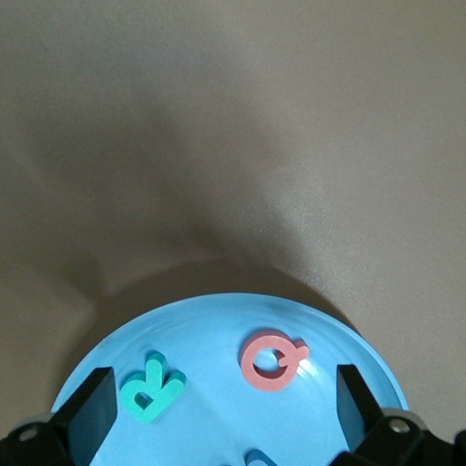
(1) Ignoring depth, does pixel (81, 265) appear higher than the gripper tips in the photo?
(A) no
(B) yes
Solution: (B)
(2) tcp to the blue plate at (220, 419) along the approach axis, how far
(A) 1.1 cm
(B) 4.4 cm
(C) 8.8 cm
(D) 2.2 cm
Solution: (B)
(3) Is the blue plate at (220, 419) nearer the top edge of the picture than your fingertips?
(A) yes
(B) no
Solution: (B)
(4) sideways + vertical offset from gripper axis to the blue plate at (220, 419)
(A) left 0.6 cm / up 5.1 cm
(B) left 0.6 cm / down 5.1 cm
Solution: (B)
